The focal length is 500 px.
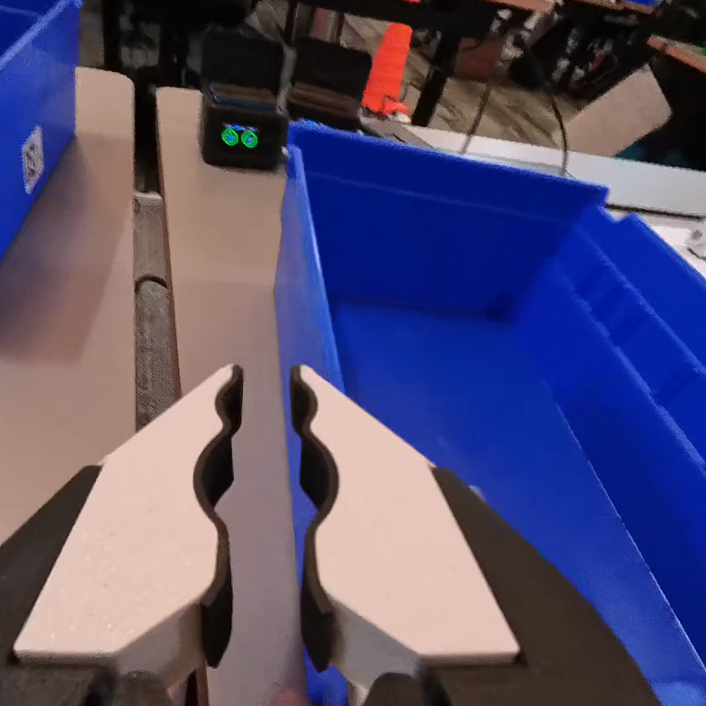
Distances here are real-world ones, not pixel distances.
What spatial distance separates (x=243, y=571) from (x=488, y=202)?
26.9 cm

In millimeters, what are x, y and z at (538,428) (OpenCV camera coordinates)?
(108, 50, 325)

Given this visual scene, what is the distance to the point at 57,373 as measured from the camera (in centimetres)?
23.1

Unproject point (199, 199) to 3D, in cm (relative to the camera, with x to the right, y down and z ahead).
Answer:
(-12.9, -12.2, 41.0)

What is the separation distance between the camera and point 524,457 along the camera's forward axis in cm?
30.1

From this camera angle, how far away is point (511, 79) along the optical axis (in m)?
4.873

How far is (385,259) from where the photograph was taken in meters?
0.352

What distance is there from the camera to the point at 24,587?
2.36 inches

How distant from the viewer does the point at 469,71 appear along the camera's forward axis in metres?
4.391

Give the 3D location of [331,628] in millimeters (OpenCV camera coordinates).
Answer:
(-3, 40, 68)

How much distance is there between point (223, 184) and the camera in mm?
439

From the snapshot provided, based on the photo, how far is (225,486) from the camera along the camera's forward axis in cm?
10.4

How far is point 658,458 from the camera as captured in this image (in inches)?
11.02
